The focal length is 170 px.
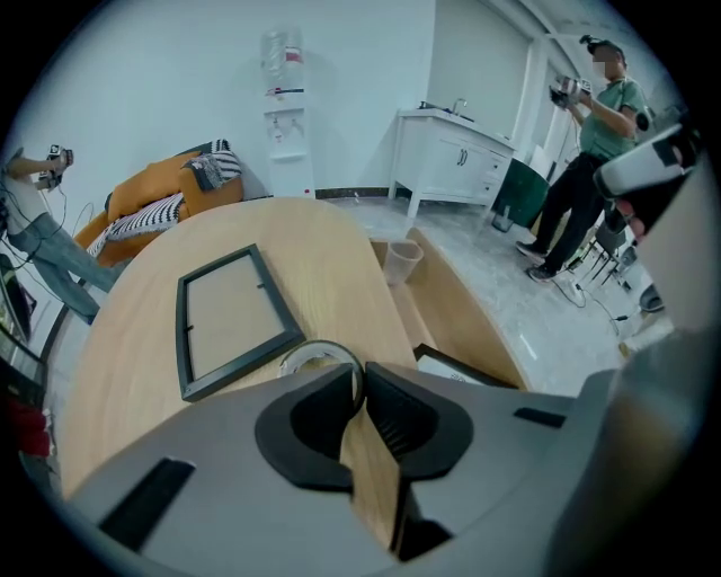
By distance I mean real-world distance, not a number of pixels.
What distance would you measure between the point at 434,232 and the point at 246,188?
1.540 metres

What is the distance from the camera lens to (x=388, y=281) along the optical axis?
0.336 metres

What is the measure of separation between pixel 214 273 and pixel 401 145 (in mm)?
1574

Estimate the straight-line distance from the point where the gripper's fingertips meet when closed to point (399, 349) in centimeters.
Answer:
3.4

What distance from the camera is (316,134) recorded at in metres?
1.026

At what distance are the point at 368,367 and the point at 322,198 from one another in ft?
5.249

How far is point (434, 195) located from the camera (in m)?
1.169

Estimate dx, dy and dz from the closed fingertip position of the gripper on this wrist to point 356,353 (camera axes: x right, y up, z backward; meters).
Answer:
(-0.010, -0.003, -0.020)

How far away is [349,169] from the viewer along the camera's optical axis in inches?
51.07

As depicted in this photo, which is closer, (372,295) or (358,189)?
(372,295)

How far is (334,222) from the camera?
0.879 ft

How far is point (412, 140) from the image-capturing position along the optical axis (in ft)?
3.283

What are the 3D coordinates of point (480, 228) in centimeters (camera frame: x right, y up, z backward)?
(105.5, 47.7, -126.3)

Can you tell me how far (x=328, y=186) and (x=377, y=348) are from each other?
1.552 metres

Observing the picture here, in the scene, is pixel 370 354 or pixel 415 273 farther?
pixel 415 273

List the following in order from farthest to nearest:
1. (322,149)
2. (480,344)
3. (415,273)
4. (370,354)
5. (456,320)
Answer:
(322,149)
(415,273)
(456,320)
(480,344)
(370,354)

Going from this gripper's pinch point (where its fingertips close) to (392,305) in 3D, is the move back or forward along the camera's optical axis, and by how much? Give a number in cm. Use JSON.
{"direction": "forward", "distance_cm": 5.3}

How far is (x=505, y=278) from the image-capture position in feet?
2.852

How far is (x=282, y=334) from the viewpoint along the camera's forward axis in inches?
4.95

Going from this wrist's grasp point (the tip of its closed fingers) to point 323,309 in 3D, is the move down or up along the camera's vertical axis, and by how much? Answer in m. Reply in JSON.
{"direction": "up", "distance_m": 0.029}

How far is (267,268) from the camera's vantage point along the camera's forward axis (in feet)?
0.570

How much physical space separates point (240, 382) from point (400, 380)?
4.66 inches

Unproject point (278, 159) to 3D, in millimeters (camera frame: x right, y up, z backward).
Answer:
(-498, 766, -860)

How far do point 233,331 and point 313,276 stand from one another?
9.6 centimetres

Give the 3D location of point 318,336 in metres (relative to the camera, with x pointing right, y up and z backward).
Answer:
(-0.034, -0.045, -0.137)

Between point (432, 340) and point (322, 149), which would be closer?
point (432, 340)

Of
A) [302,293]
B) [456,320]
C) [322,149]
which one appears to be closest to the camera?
[302,293]
